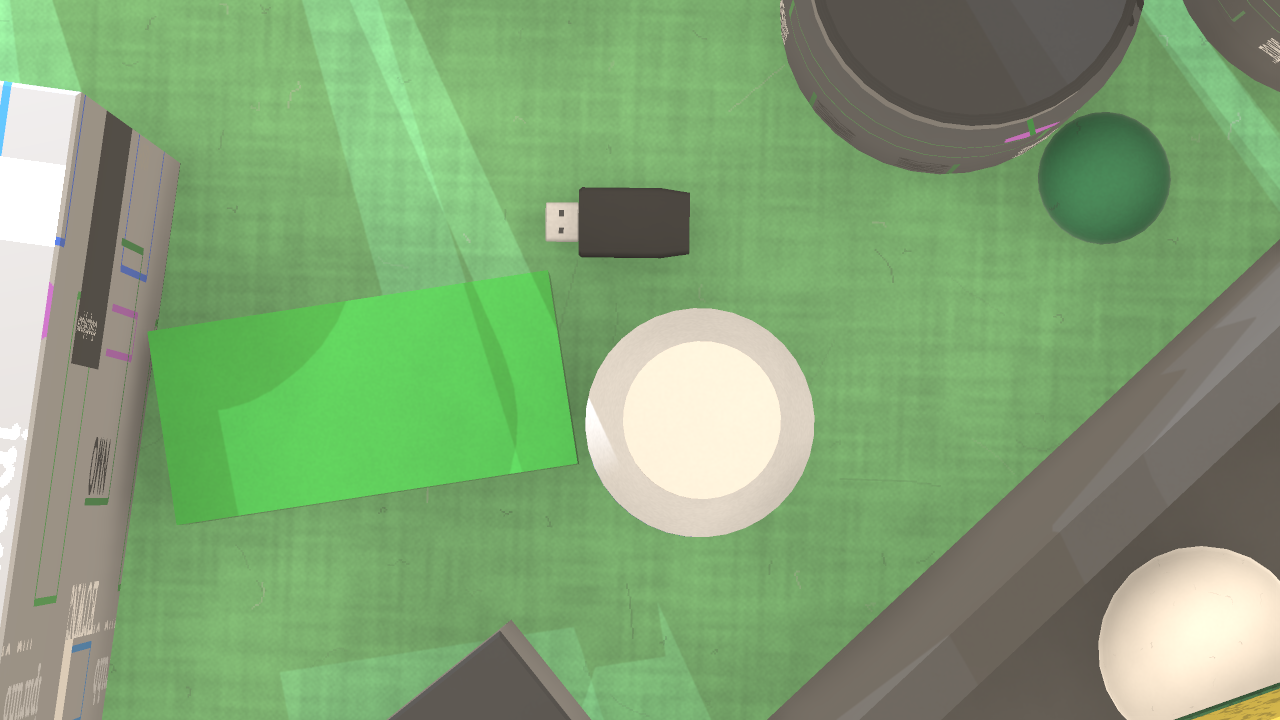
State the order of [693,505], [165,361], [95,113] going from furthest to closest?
[165,361], [693,505], [95,113]

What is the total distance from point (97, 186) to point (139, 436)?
0.491ft

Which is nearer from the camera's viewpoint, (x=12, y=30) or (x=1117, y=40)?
(x=1117, y=40)

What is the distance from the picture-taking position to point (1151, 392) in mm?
992

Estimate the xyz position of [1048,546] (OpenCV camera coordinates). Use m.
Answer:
(0.069, 0.031, 0.868)

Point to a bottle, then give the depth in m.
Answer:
(699, 422), 0.977 m

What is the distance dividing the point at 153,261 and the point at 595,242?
0.093 m

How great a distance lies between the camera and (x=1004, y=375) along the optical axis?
42.86 inches

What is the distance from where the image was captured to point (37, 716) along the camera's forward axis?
963 mm

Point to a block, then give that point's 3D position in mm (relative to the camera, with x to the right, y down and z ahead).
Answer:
(363,398), at (-57, 8, 1060)

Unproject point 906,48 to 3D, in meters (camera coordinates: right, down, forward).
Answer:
(0.051, -0.059, 0.979)

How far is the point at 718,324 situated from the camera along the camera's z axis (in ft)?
3.295

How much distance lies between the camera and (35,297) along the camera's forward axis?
0.895m

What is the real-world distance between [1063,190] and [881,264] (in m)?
0.046

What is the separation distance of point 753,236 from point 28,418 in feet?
0.779

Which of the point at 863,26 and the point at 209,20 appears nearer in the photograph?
the point at 863,26

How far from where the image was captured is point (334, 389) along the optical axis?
1.060 m

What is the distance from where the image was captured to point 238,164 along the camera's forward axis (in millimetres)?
1090

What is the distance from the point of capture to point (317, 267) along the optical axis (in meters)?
1.089
